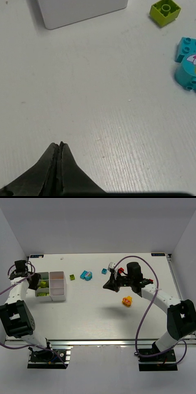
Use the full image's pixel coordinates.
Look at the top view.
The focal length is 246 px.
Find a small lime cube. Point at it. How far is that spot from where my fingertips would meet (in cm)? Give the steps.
Where the fingertips would meet: at (59, 149), depth: about 14.9 cm
Small lime cube: at (165, 12), depth: about 37.3 cm
Ahead = object depth - fingertip depth = 37.3 - 14.9 = 22.4 cm
Right of the fingertips: about 15.3 cm
Down from the fingertips: about -18.5 cm
Distance = sqrt(ahead^2 + right^2 + down^2) = sqrt(22.4^2 + 15.3^2 + (-18.5)^2) = 32.8 cm
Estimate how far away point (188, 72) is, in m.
0.323
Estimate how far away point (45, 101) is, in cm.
35.7
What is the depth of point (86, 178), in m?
0.091
